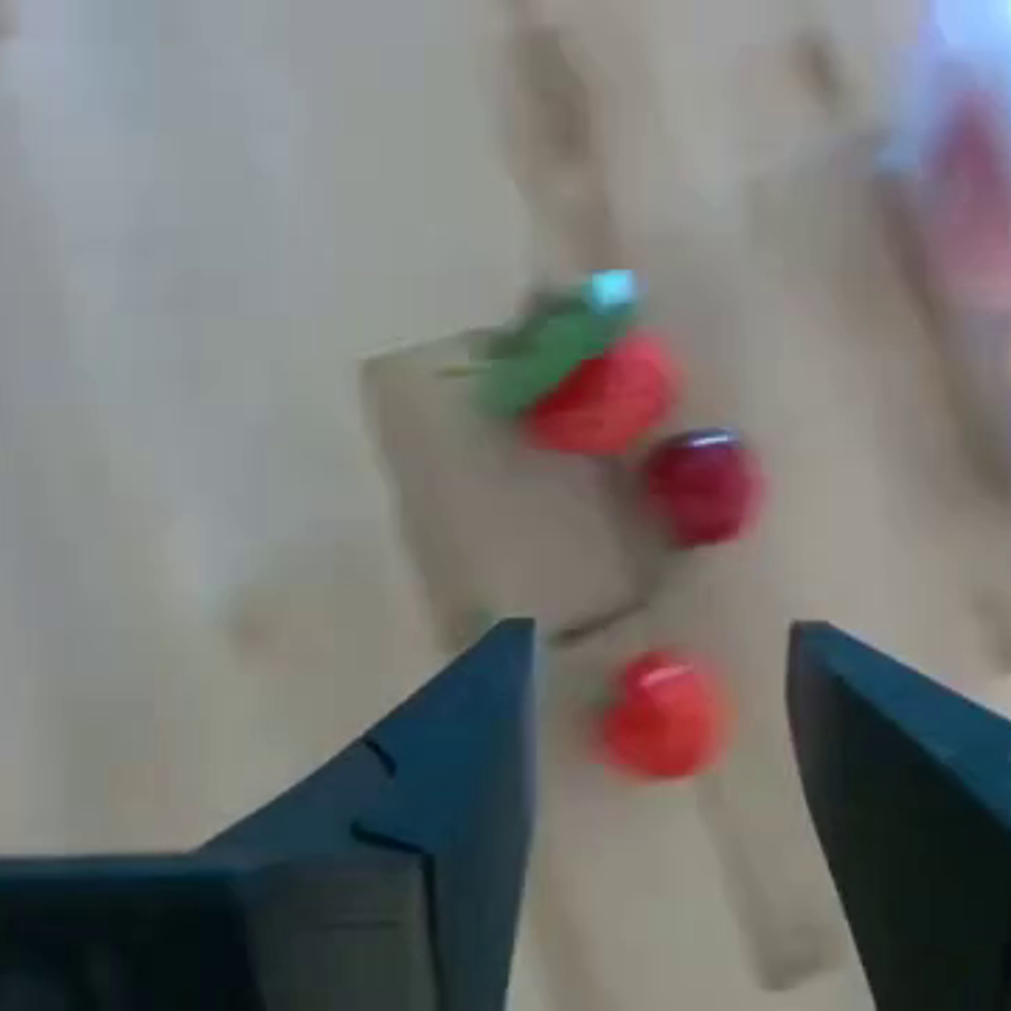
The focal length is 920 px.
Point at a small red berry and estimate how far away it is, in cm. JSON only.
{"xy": [661, 714], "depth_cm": 18.8}
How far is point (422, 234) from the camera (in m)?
0.194
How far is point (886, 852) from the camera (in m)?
0.081
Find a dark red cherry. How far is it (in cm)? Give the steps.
Position in the image: (703, 487)
Endpoints: (683, 432), (719, 539)
Apparent size = √((719 − 683)² + (539 − 432)²) = 113 px
True size ≈ 2.3 cm
Depth = focal length × true size ÷ apparent size = 920 × 2.3 ÷ 113 = 18.7 cm
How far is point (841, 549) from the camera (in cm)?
20.8
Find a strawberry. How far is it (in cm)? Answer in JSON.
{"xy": [599, 388], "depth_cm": 17.4}
